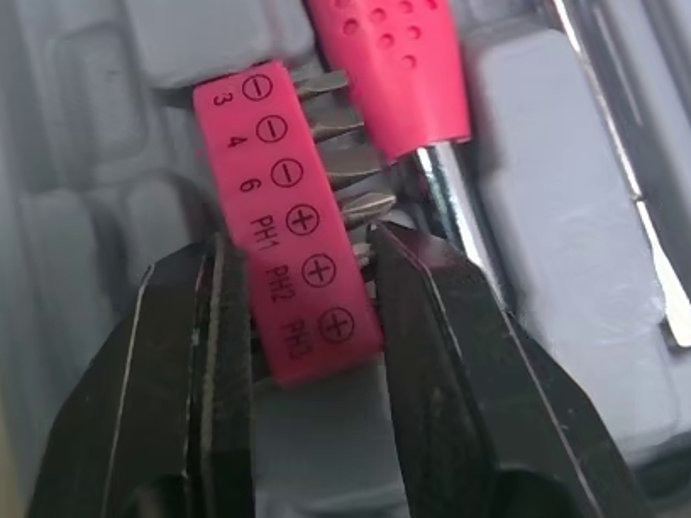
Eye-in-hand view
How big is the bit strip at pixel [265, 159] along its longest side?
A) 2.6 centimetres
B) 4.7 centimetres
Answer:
B
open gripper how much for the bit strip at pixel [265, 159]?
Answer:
1.6 centimetres.
